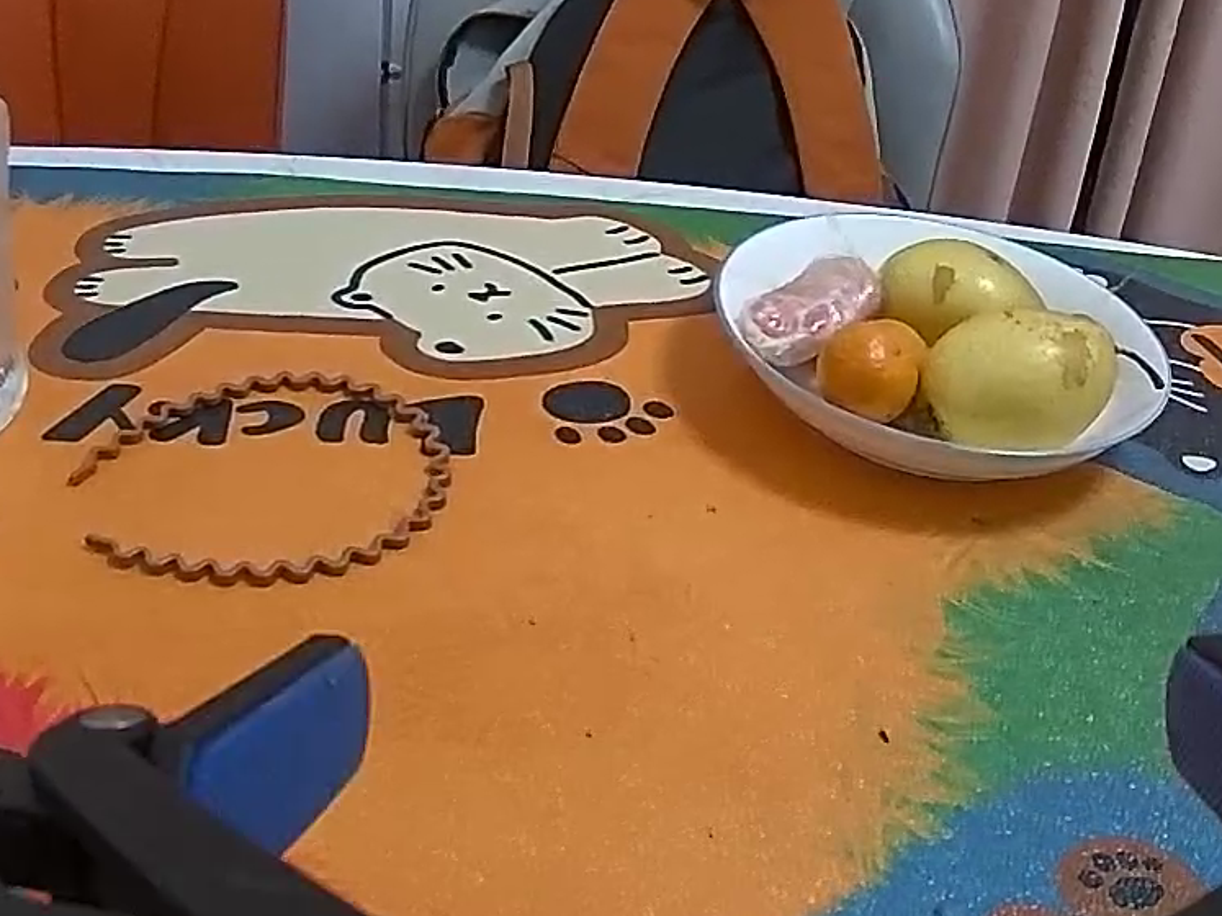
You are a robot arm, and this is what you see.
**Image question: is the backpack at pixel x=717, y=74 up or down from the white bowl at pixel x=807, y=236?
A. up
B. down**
A

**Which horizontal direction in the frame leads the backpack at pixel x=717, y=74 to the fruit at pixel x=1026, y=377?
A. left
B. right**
B

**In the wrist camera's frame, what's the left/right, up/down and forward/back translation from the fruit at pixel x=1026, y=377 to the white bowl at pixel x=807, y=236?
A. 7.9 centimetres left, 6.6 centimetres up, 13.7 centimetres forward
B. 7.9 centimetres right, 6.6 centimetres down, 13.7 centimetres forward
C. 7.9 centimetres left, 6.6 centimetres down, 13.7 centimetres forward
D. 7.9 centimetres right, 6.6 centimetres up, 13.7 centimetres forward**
A

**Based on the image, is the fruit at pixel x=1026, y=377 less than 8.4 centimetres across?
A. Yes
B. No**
A

